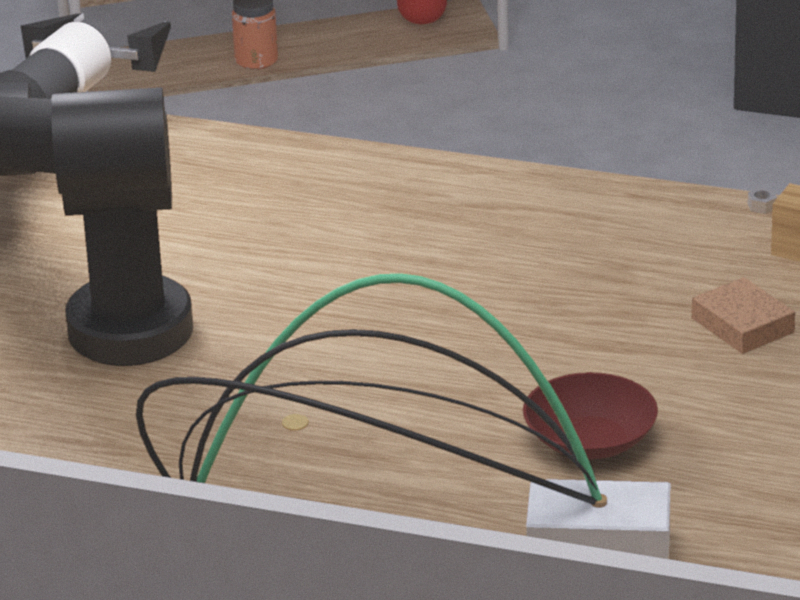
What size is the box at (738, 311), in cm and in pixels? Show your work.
Real size ≈ 8.1 cm
Edge pixels: (708, 291), (777, 339)
Size in pixels = √((777 - 708)² + (339 - 291)²) = 84 px
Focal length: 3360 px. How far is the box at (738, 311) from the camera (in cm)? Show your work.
Distance = focal length · real size / size in pixels = 3360 · 8.1 / 84 = 324.0 cm
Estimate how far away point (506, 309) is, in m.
3.17
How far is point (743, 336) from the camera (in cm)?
308.1
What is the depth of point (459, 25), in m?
5.13
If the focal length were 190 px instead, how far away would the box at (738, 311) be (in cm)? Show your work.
Distance = focal length · real size / size in pixels = 190 · 8.1 / 84 = 18.3 cm
